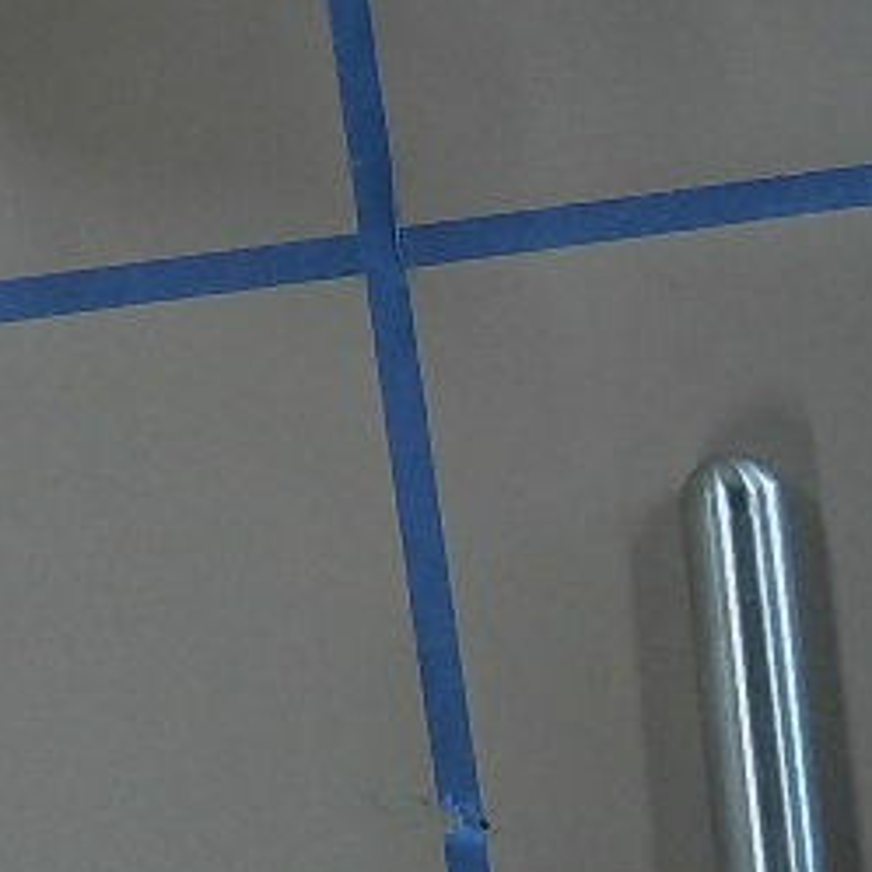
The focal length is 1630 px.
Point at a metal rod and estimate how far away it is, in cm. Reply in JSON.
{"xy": [737, 509], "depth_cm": 37.0}
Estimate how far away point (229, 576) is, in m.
0.38
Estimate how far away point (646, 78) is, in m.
0.39
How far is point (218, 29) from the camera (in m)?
0.38
